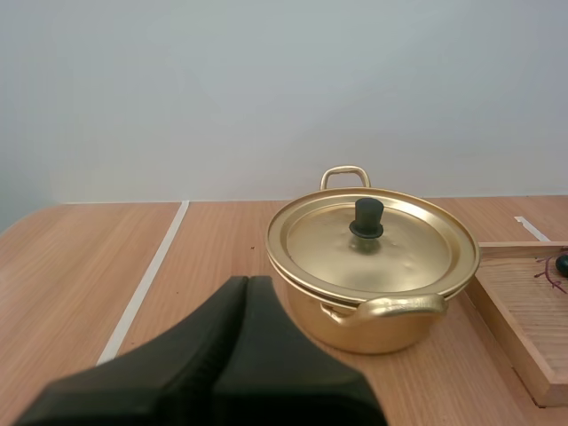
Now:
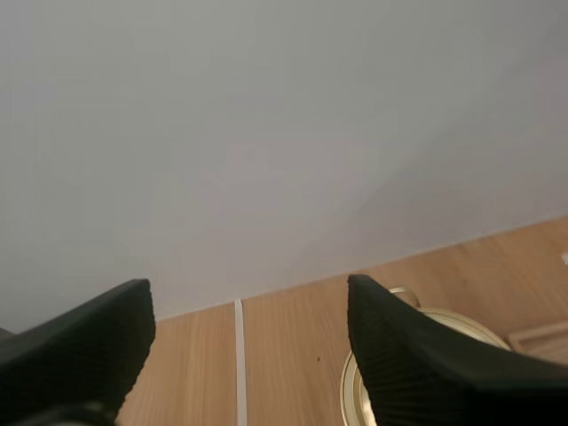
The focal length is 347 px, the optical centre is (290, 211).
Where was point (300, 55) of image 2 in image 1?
out of view
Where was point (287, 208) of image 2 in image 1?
[265, 85]
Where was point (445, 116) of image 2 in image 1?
[423, 27]
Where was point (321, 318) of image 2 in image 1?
[267, 223]
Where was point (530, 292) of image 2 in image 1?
[480, 234]
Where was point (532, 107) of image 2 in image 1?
[498, 45]
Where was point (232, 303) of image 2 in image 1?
[179, 202]
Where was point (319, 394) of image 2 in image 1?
[243, 270]
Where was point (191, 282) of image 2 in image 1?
[147, 155]
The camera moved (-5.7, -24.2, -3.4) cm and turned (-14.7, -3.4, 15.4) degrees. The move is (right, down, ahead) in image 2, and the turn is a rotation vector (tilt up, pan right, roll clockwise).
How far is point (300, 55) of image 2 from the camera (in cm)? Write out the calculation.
In image 1: out of view, so can't triangulate
Depth by eye ≈ 28.8 cm
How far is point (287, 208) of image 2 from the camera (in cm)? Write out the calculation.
In image 1: (265, 85)
Lens distortion: small
Corrected for the turn = (265, 85) rotated by (14.7, 3.4, -15.4) degrees = (234, -16)
Parallax in y = -16 − 208 = -224 px
Pixels from centre = -16 − 211 = -227 px
Depth = (focal length × move down − pixels from centre × move ahead) / parallax = (347 × (-24.2) − (-227) × (-3.4)) / (-224) = (-8397.4 − 771.8) / (-224) = -9169.2 / (-224) = 40.9 cm
